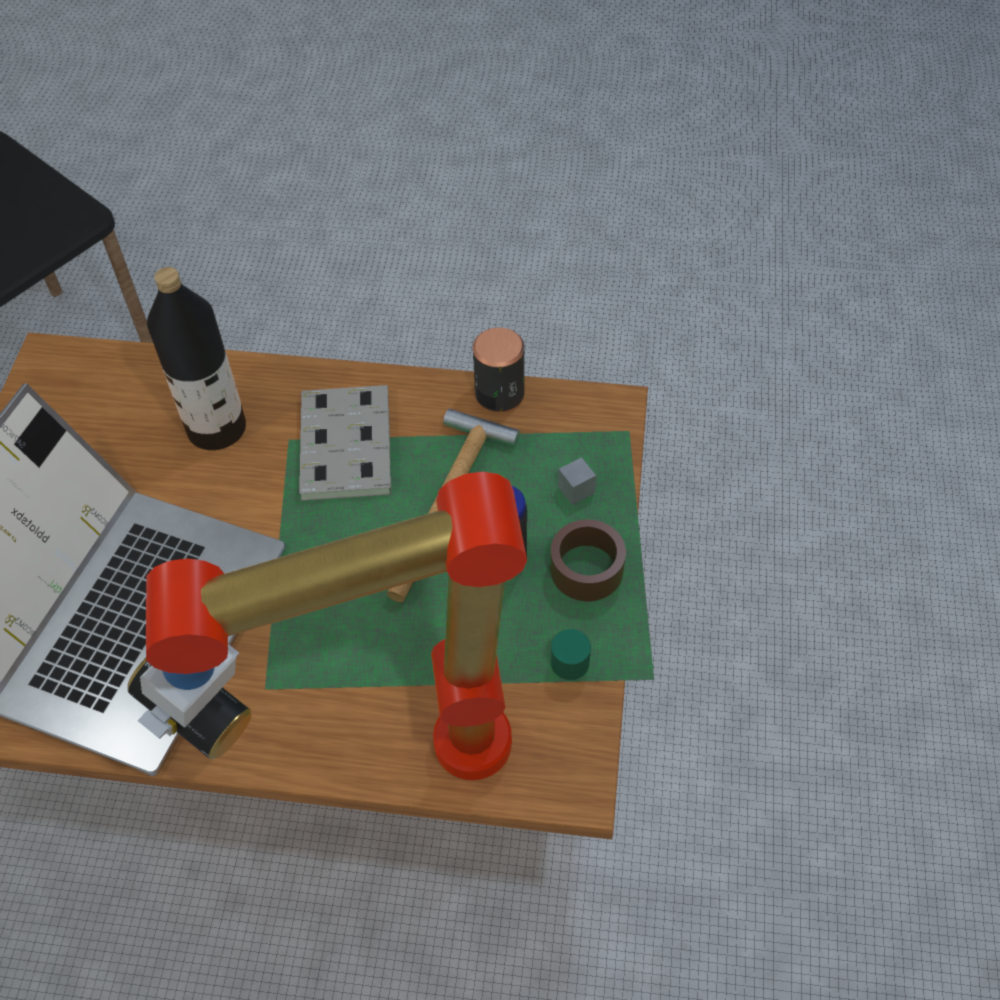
distance the block near (576, 481) and the laptop near (87, 583)
No need to be exact.
Answer:
0.7 meters
distance the book near (345, 443) and the point at (443, 822)
No need to be exact.
Answer:
0.8 meters
distance the point at (703, 522) and the point at (60, 649)
No need to be exact.
Answer:
1.4 meters
distance the point at (694, 914) and the point at (899, 143)
No need to be exact.
Answer:
2.1 meters
distance the point at (316, 929) and the point at (174, 324)
No need to be exact.
Answer:
1.1 meters
